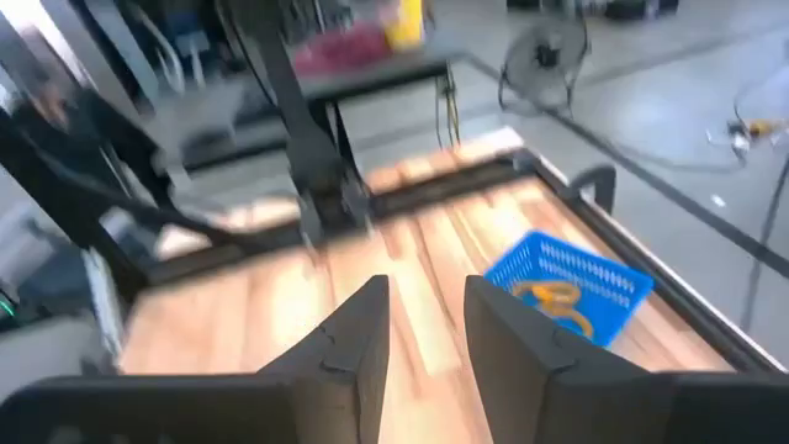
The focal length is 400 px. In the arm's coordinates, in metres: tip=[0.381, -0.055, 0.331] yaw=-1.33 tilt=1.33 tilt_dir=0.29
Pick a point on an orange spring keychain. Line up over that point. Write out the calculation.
Orange spring keychain: at (557, 295)
Going straight down, the gripper lands: below the image
Error right in the image ≈ 0.134 m
Error up in the image ≈ 0.282 m
Image right, in the arm's axes = (cos(yaw), sin(yaw)) = (cos(-1.33), sin(-1.33)) = (0.238, -0.971)
Image up, in the arm's axes = (-sin(yaw), cos(yaw)) = (0.971, 0.238)
Move = error right × image right + error up × image up = 0.134 × (0.238, -0.971) + 0.282 × (0.971, 0.238) = (0.306, -0.063) m
Target = tip + move = (0.381, -0.055) + (0.306, -0.063) = (0.687, -0.118) m
Length of the move = √(0.306² + (-0.063)²) = 0.312 m
Lined up before the move (within 0.02 m)? 0.312 ≥ 0.02, so no
